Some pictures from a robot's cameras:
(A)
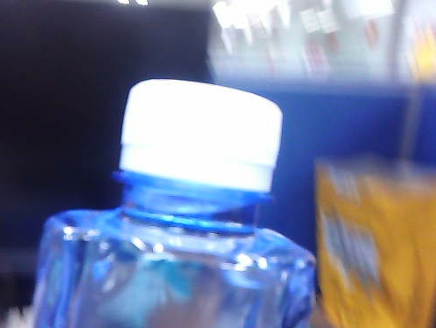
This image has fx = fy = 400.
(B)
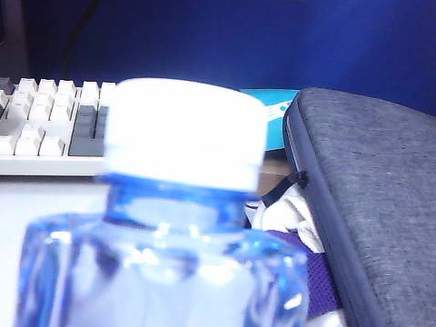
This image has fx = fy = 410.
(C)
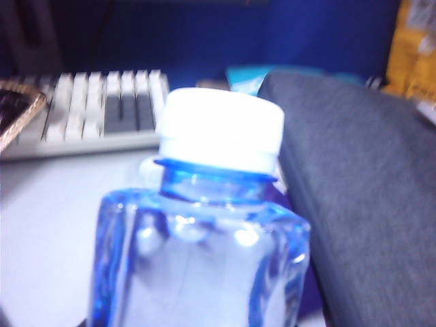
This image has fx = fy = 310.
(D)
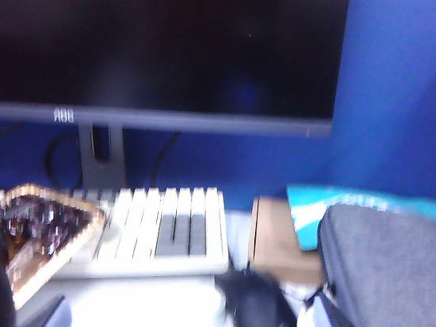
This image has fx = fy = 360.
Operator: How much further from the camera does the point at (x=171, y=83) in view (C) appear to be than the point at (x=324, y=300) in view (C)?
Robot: about 34.3 cm
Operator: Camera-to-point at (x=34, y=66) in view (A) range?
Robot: about 47.4 cm
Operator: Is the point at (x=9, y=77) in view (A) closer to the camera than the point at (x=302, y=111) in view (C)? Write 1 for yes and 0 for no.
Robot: 0
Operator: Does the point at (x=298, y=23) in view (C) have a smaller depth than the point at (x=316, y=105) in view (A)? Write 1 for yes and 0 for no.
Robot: 1
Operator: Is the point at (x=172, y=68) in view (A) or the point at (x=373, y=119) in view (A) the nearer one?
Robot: the point at (x=172, y=68) in view (A)
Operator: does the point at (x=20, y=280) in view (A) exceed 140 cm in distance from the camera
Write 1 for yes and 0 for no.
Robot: 0
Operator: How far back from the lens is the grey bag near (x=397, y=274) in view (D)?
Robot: about 29.7 cm
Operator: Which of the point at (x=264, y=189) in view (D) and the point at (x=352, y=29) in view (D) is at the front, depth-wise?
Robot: the point at (x=352, y=29) in view (D)
